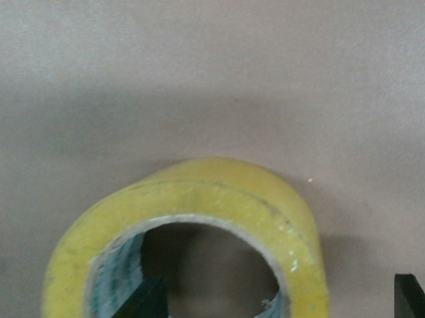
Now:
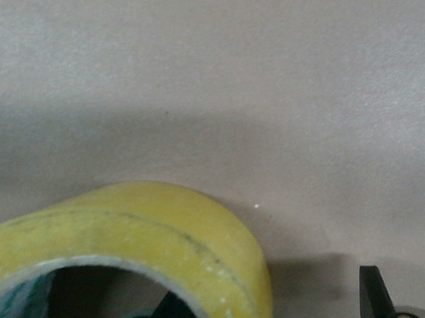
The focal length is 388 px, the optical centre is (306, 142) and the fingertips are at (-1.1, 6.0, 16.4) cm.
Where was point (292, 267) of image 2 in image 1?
[339, 233]
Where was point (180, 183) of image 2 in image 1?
[246, 160]
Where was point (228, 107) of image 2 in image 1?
[288, 95]
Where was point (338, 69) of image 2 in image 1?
[383, 63]
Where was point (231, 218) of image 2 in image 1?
[290, 190]
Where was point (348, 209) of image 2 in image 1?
[388, 185]
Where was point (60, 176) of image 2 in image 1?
[148, 152]
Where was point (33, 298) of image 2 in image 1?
[132, 249]
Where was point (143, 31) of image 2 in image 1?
[216, 29]
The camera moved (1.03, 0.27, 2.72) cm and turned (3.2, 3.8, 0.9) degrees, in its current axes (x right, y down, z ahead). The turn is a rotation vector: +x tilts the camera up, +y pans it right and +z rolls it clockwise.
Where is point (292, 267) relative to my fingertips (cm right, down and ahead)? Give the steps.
Match in image 1: (339, 233)
Lens distortion: small
With the camera's turn undone = (339, 233) rotated by (-3.2, -3.8, -0.9) degrees = (315, 255)
Shift in x = 315 - 292 = 23 px
Pixels from centre = 315 - 306 = 9 px
Depth = (focal length * move right - pixels from centre * move ahead) / shift = (388 * 1.03 - 9 * 2.72) / 23 = (399.64 - 24.48) / 23 = 375.16 / 23 = 16.3 cm
Right of the camera = (x - centre x) * depth / focal length = (292 - 306) * 16.3 / 388 = -0.6 cm
Down from the camera = (y - centre y) * depth / focal length = (267 - 142) * 16.3 / 388 = 5.3 cm
Offset = (right, down, depth) - fingertips = (-0.6, 5.3, 16.3) - (-1.1, 6.0, 16.4) = (0.5, -0.7, -0.1) cm
Between the fingers? yes
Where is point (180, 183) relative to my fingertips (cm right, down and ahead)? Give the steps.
Match in image 1: (246, 160)
Lens distortion: small
With the camera's turn undone = (246, 160) rotated by (-3.2, -3.8, -0.9) degrees = (219, 183)
Shift in x = 219 - 180 = 39 px
Pixels from centre = 219 - 306 = -87 px
Depth = (focal length * move right - pixels from centre * move ahead) / shift = (388 * 1.03 - (-87) * 2.72) / 39 = (399.64 - (-236.64)) / 39 = 636.28 / 39 = 16.3 cm
Right of the camera = (x - centre x) * depth / focal length = (180 - 306) * 16.3 / 388 = -5.3 cm
Down from the camera = (y - centre y) * depth / focal length = (183 - 142) * 16.3 / 388 = 1.7 cm
Offset = (right, down, depth) - fingertips = (-5.3, 1.7, 16.3) - (-1.1, 6.0, 16.4) = (-4.2, -4.3, -0.1) cm
Between the fingers? no
